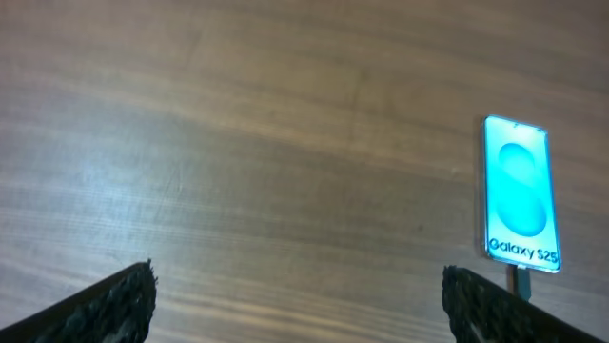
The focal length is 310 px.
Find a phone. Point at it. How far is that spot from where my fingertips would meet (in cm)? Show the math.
Where the fingertips would meet: at (301, 282), depth ≈ 9.5 cm
Phone: at (519, 218), depth ≈ 28.3 cm
Ahead = object depth − fingertip depth = 28.3 − 9.5 = 18.8 cm
Right of the fingertips ≈ 19.9 cm
Down from the fingertips ≈ 0.9 cm
Distance = √(ahead² + right² + down²) = √(18.8² + 19.9² + 0.9²) = 27.4 cm
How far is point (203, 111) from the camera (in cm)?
27.7
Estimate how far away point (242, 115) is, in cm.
28.2
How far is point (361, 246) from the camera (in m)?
0.257
